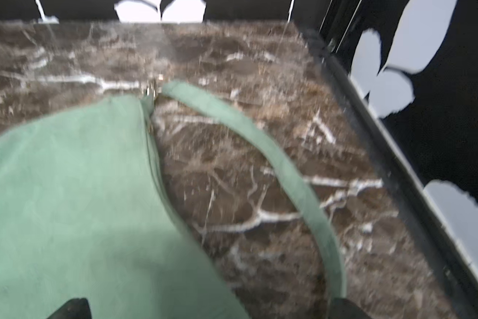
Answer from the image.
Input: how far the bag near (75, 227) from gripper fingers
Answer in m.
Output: 0.129
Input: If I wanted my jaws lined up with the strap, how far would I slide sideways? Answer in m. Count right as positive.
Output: -0.020
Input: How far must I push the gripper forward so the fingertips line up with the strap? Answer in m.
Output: 0.231
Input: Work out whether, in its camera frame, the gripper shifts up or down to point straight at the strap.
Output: up
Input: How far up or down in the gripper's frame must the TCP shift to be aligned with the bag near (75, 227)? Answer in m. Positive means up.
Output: -0.030
